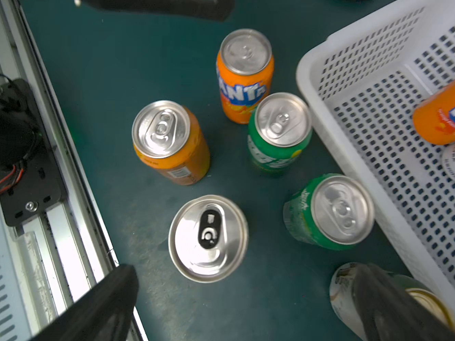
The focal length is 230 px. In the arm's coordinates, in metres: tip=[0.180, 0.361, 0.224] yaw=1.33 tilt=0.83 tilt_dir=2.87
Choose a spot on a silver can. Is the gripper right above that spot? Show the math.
Silver can: at (209, 237)
Going straight down, the gripper lands at: (239, 265)
Error right in the image ≈ -0.021 m
Error up in the image ≈ 0.018 m
Image right, in the arm's axes = (cos(yaw), sin(yaw)) = (cos(1.33), sin(1.33)) = (0.238, 0.971)
Image up, in the arm's axes = (-sin(yaw), cos(yaw)) = (-0.971, 0.238)
Move = error right × image right + error up × image up = -0.021 × (0.238, 0.971) + 0.018 × (-0.971, 0.238) = (-0.022, -0.016) m
Target = tip + move = (0.180, 0.361) + (-0.022, -0.016) = (0.158, 0.345) m
Length of the move = √((-0.022)² + (-0.016)²) = 0.027 m
Lined up (within 0.02 m)? 0.027 ≥ 0.02, so no
